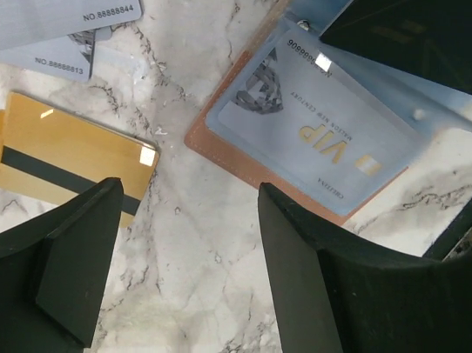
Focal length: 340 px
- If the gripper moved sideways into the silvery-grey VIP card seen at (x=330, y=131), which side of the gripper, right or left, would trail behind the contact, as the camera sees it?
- left
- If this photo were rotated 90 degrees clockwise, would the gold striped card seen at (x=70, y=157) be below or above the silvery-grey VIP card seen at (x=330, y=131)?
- above
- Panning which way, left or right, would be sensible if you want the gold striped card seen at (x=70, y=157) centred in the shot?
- left
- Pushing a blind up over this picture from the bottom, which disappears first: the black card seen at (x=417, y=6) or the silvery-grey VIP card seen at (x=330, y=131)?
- the silvery-grey VIP card
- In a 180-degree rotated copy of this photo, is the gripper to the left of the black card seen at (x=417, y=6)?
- no
